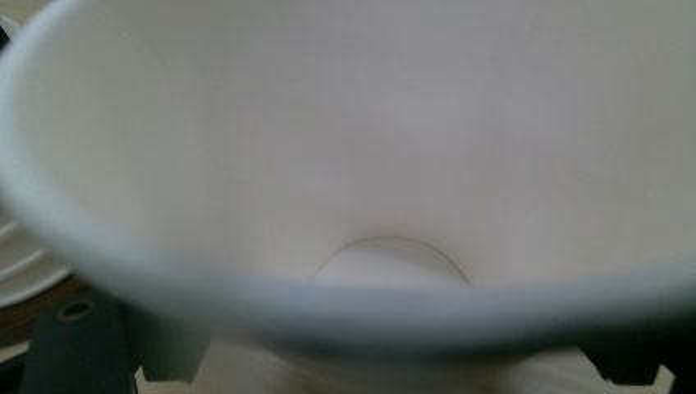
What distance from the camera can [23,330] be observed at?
4.62 inches

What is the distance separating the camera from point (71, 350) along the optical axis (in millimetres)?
53

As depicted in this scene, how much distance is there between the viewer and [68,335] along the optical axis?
2.22 inches

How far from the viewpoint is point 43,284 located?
0.425ft
